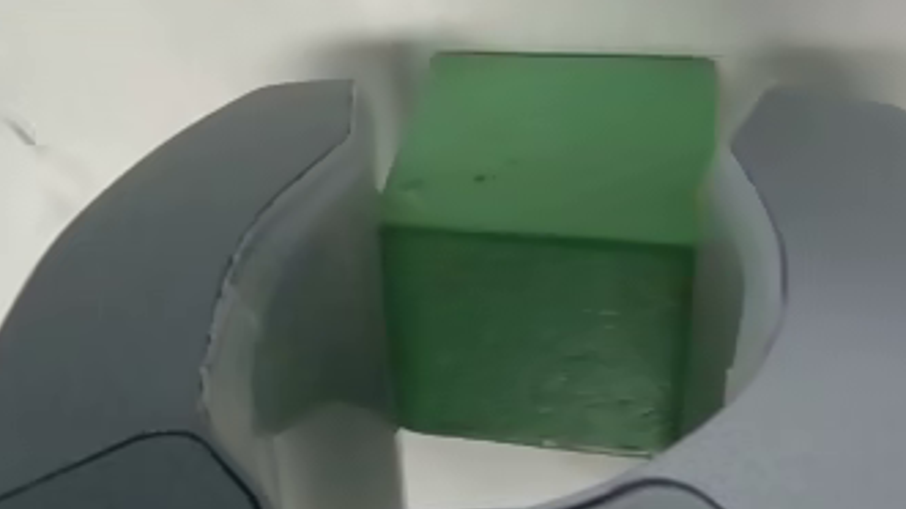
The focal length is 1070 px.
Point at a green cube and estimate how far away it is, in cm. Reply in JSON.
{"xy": [551, 253], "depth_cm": 11.9}
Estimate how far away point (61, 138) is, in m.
0.18
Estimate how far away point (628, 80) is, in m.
0.14
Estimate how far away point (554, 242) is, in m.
0.12
